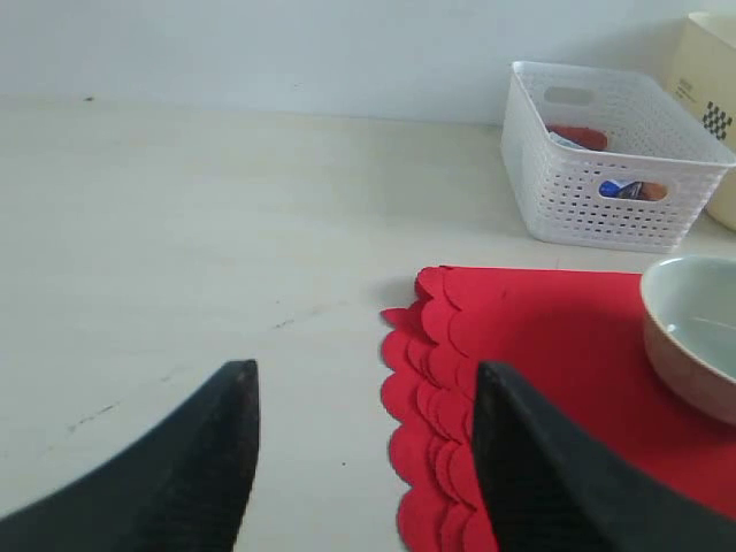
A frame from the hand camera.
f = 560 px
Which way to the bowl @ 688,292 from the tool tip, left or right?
right
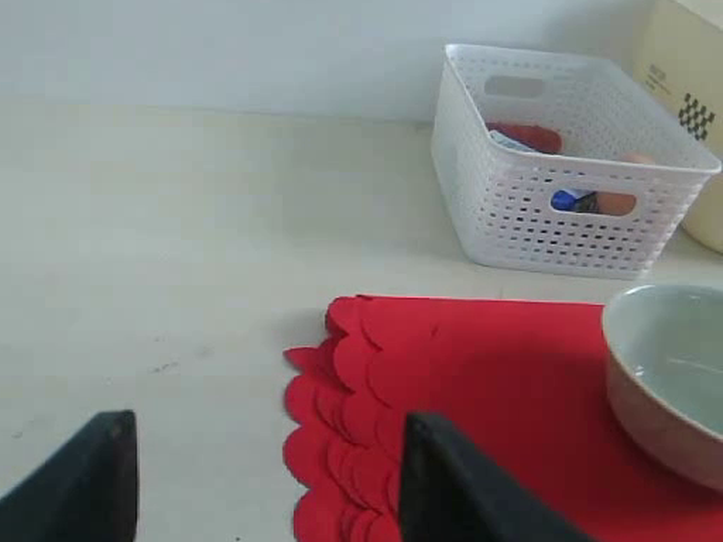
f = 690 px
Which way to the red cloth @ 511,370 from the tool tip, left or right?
right
